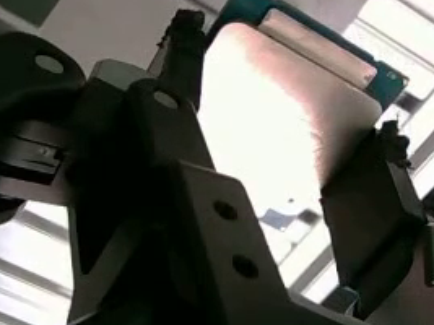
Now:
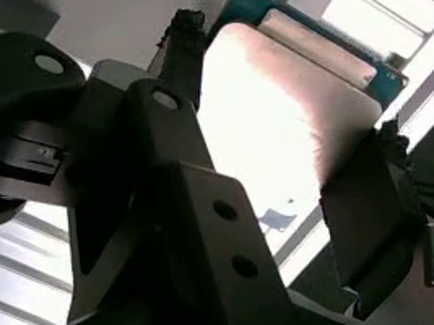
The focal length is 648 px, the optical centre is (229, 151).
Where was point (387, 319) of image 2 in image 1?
on the gripper
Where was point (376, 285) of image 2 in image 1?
on the gripper
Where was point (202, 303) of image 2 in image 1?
on the gripper
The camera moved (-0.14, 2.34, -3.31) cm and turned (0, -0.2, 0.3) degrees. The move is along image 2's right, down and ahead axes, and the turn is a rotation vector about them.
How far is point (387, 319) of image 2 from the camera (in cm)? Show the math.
Match in image 1: it moves with the camera, so can't triangulate
Depth ≈ 11.1 cm
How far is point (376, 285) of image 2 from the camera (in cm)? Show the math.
Match in image 1: it moves with the camera, so can't triangulate
Depth ≈ 12.7 cm
